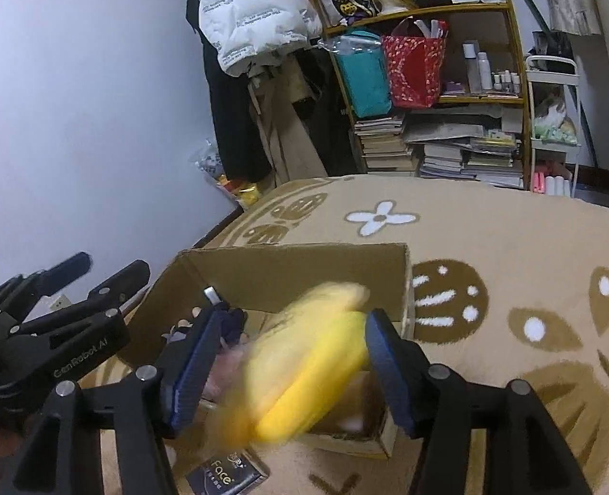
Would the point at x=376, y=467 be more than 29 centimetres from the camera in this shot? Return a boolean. false
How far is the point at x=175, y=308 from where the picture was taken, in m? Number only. 0.305
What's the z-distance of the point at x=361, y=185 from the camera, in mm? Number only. 550
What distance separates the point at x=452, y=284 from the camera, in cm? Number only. 30.3
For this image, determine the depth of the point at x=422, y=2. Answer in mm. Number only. 667
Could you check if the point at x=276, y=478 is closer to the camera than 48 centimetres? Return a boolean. true
